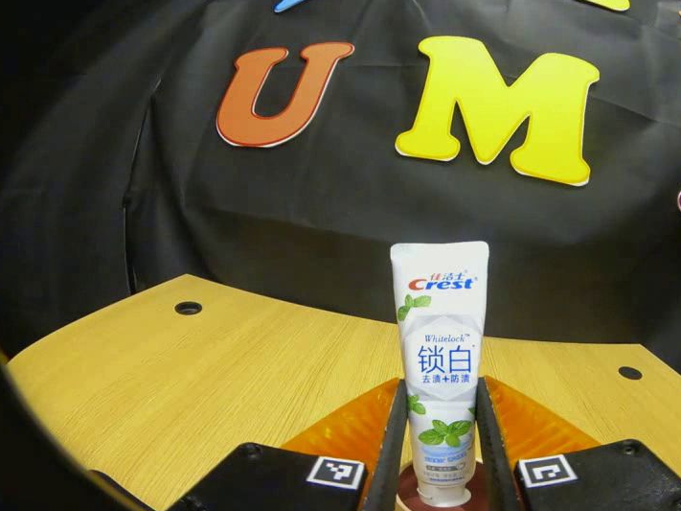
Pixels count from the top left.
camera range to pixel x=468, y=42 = 401 millimetres
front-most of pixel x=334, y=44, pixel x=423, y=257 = pixel x=423, y=257
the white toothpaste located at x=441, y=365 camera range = 106 millimetres
